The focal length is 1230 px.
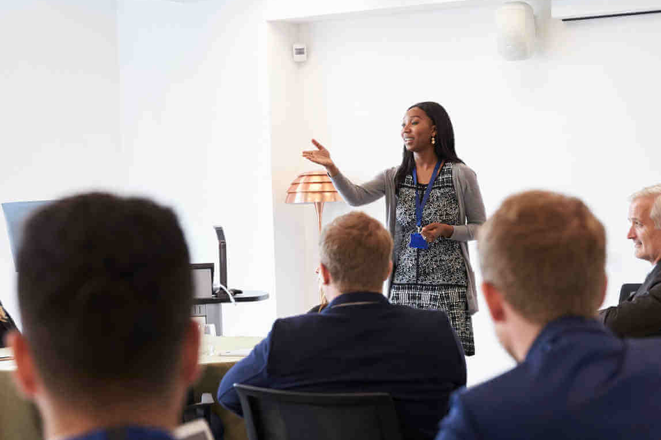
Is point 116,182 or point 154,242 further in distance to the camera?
point 116,182

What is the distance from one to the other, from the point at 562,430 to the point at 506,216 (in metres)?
0.37

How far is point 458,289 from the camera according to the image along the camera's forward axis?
5716 mm

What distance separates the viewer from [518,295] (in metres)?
1.72

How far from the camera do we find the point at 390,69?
9.35m

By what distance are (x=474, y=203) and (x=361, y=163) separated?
3842 millimetres

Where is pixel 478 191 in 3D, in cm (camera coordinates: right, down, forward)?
(69, -14, 576)

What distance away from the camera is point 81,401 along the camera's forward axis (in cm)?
114

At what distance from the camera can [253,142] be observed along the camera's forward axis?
943 centimetres

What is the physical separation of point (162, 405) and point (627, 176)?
7.45 meters

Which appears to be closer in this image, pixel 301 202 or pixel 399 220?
pixel 399 220

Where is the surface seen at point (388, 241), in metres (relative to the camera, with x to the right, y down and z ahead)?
(0.16, 0.06, 3.38)

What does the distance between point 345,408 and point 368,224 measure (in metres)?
0.56

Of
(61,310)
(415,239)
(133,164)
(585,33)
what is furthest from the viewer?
(133,164)

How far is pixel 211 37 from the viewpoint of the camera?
965cm

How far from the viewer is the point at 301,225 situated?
966 centimetres

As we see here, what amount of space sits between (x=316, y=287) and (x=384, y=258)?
6.41 meters

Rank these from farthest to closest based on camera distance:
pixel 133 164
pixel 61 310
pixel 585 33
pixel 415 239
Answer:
pixel 133 164 → pixel 585 33 → pixel 415 239 → pixel 61 310

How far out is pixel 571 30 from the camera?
335 inches

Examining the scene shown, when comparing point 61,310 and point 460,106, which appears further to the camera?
point 460,106

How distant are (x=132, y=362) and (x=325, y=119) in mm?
8585

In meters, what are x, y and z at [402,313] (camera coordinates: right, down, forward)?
(0.19, 0.25, 3.21)

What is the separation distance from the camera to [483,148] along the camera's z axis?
351 inches
